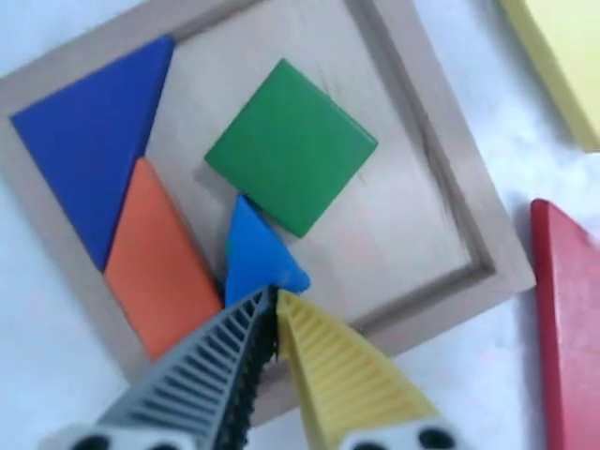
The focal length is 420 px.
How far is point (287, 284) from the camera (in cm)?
12.1
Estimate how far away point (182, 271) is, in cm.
12.1
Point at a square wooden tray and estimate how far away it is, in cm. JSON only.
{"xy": [415, 250], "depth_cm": 13.1}
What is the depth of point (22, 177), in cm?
11.7
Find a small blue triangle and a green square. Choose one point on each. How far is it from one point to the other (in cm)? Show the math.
Small blue triangle: pixel (259, 260), depth: about 12.0 cm
Green square: pixel (292, 149), depth: about 11.7 cm
Difference in the image plane: about 3.2 cm
Depth difference = 12.0 - 11.7 = 0.3 cm
Straight-line distance = sqrt(difference in the image plane^2 + depth difference^2) = sqrt(3.2^2 + 0.3^2) = 3.2 cm
